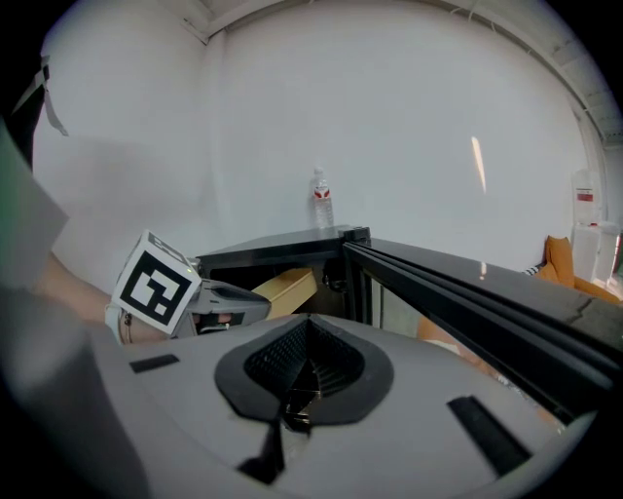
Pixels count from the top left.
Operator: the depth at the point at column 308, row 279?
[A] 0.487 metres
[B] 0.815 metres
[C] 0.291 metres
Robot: C
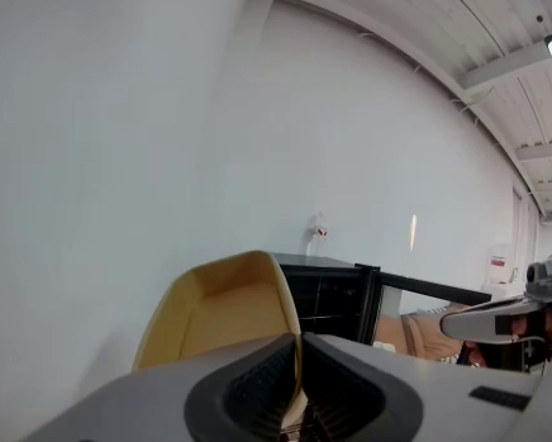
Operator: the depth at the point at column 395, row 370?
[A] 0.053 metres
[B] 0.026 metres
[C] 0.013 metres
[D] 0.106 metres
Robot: A
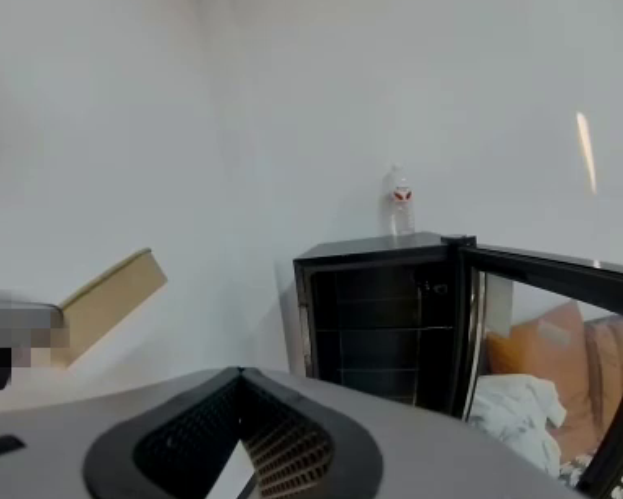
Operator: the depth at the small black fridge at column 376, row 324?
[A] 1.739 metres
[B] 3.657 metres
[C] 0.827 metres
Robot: C
